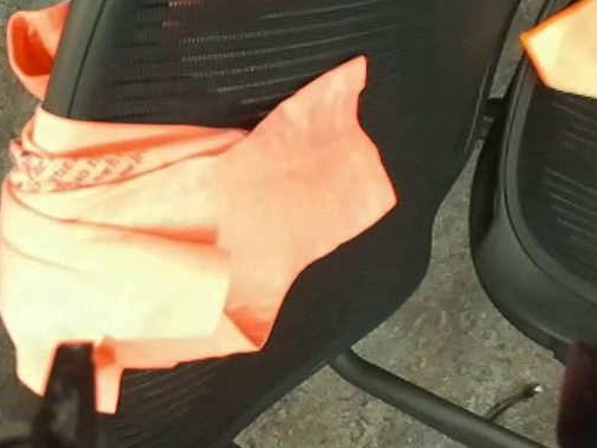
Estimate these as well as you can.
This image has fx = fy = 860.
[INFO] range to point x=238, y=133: 0.45 m.
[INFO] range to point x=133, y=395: 0.52 m.
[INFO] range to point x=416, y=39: 0.64 m.
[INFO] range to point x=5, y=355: 1.94 m.
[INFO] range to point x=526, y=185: 0.91 m.
